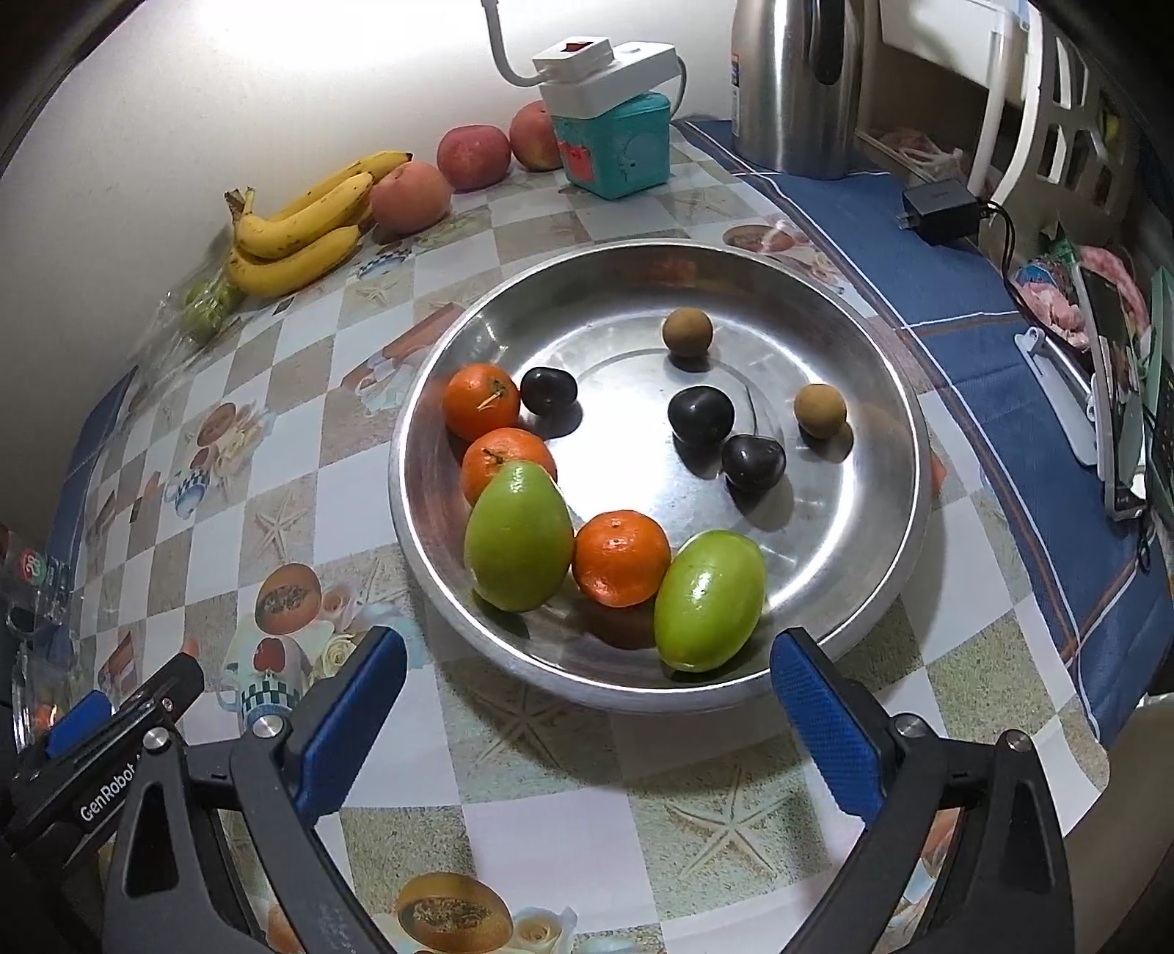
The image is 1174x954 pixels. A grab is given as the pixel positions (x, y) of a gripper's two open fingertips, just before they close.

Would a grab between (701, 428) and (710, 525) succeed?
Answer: No

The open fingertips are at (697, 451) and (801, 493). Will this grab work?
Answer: Yes

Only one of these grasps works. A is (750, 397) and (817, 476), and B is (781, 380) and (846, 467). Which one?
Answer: B

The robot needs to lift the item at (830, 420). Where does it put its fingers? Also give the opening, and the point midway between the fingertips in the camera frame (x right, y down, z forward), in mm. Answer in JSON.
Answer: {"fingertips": [[807, 370], [820, 478]], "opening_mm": 63, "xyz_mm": [109, -41, 191]}

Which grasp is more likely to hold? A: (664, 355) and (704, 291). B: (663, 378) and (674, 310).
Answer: B

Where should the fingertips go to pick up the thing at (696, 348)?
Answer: [[670, 384], [707, 311]]

